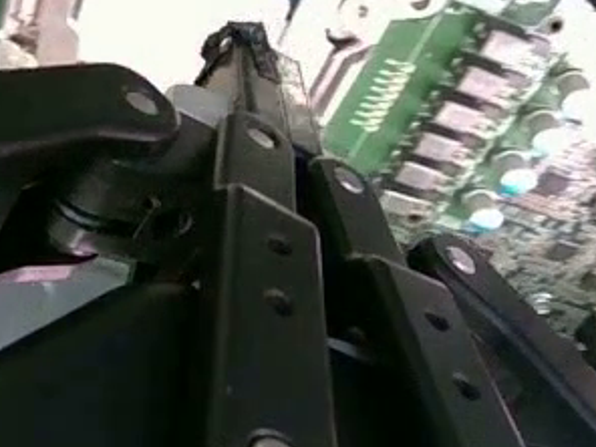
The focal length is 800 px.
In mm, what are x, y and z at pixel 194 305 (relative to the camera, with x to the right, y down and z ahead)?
(-12, 9, 89)

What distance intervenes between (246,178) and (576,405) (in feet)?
0.168

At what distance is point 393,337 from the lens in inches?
3.74

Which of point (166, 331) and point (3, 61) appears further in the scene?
point (3, 61)

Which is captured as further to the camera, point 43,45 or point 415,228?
point 415,228

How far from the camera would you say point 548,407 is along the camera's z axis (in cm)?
11.1

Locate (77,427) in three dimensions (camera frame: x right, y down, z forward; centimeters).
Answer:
(-1.9, 1.8, 7.0)

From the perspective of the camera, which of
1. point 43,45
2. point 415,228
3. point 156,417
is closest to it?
point 156,417

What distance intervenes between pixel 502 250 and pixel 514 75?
0.061 m

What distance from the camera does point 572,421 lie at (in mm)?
108

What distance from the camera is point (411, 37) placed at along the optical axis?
7.45 inches

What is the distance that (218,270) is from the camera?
87 millimetres

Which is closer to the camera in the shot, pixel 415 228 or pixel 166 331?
pixel 166 331

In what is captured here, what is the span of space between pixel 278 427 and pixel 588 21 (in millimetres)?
149

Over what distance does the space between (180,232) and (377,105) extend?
4.10 inches

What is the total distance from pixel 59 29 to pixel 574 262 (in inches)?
6.29

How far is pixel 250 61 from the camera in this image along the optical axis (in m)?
0.151

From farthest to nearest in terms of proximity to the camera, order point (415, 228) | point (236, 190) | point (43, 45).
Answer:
1. point (415, 228)
2. point (43, 45)
3. point (236, 190)

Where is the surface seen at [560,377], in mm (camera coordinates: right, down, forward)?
(34, 20, 112)

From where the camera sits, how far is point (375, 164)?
0.216 metres

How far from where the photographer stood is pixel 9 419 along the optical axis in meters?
0.066

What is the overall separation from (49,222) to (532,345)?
6.9 cm

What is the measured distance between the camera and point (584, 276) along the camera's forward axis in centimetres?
24.7
